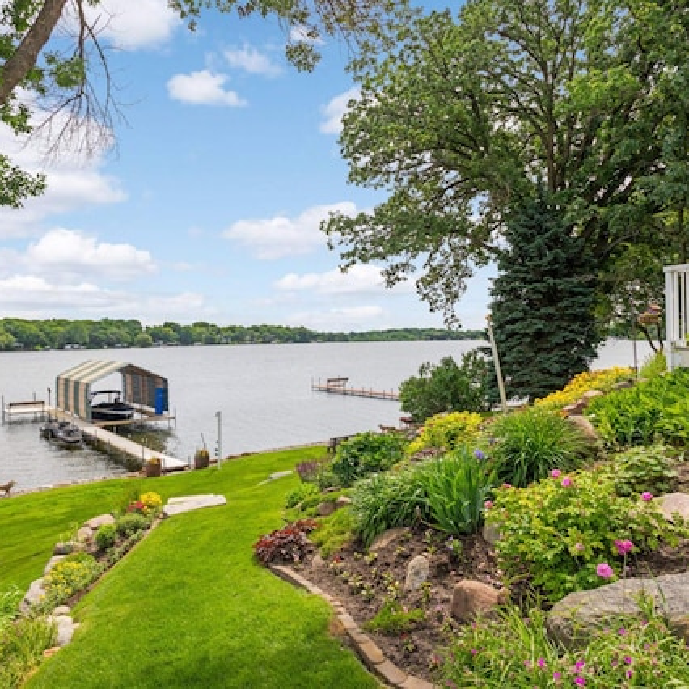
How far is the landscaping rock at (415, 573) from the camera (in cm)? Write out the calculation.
Opposite edges: (419, 554), (414, 591)
Actual size ≈ 26.0 cm
Apparent size = √((419 − 414)² + (591 − 554)²) = 37 px
Focal length ≈ 530 px
Distance = focal length × actual size / apparent size = 530 × 26.0 / 37 = 372.4 cm
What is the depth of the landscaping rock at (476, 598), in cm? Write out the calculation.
Opposite edges: (450, 601), (502, 601)
Actual size ≈ 30.7 cm
Apparent size = 502 − 450 = 52 px
Distance = focal length × actual size / apparent size = 530 × 30.7 / 52 = 312.9 cm
